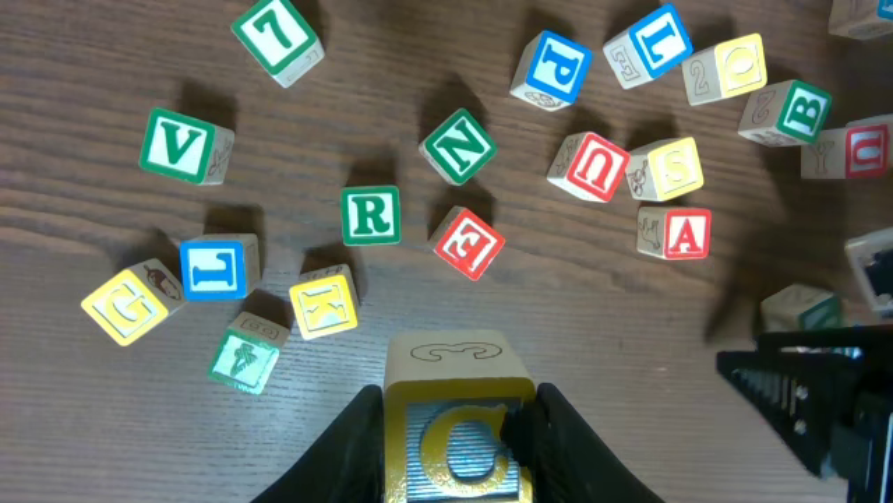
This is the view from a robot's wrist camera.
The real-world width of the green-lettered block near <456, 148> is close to 3.3 cm.
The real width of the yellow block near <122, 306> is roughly 2.9 cm.
